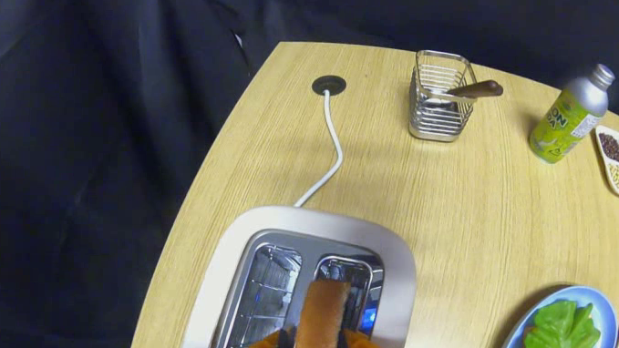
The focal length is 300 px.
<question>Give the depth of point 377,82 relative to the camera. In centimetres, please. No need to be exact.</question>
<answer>About 47 cm.</answer>
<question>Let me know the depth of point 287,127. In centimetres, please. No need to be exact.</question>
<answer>About 44 cm.</answer>
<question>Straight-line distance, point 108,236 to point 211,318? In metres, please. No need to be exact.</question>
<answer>About 0.57 m.</answer>
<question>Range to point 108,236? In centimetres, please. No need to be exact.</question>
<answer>About 56 cm.</answer>
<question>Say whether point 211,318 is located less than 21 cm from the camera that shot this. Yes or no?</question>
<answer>Yes.</answer>
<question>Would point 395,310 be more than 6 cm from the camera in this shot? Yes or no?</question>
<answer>Yes.</answer>
